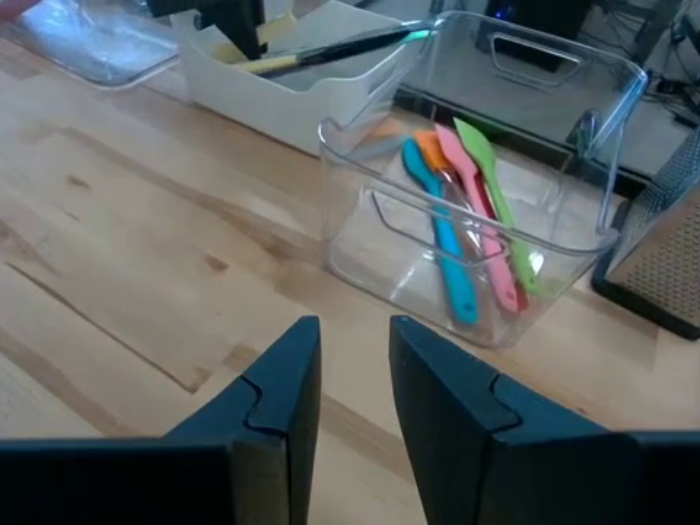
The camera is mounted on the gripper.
1. From this vantage point, how far off is the spot at (327, 439) (meters)? No need to be exact. Digits only.
0.26
2. In three-dimensional space, how far apart are the spot at (327, 439) and the spot at (665, 290) (meters)? No need to be exact. Digits only.
0.25
3. delta depth the spot at (95, 79) vs the spot at (199, 273) (meters)? No need to be exact. Digits only.
0.14
4. Camera-to-spot at (223, 239) range (meters)? No need to be exact. Digits only.
0.35
